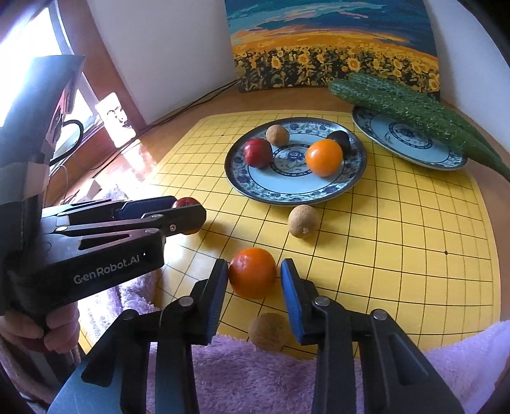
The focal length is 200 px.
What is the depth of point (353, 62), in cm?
28.0
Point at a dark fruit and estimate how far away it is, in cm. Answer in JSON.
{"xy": [340, 140], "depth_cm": 17.0}
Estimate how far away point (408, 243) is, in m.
0.12
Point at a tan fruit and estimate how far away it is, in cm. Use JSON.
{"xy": [277, 134], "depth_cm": 20.1}
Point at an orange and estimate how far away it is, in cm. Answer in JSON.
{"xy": [252, 272], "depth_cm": 10.8}
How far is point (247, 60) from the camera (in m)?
0.35
